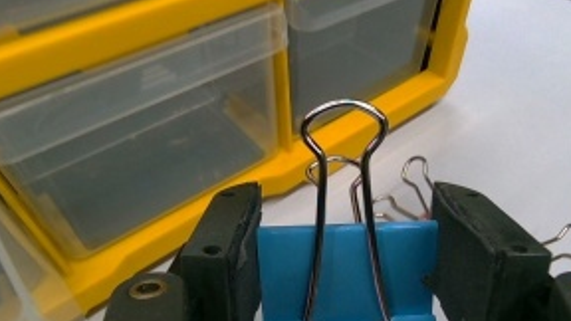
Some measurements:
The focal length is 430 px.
* **the organizer @ (117, 141) longest dimension:** 0.111 metres
* **the binder clip @ (347, 272) depth estimate:** 0.096 metres
* **the organizer @ (117, 141) depth (from camera):** 0.166 metres
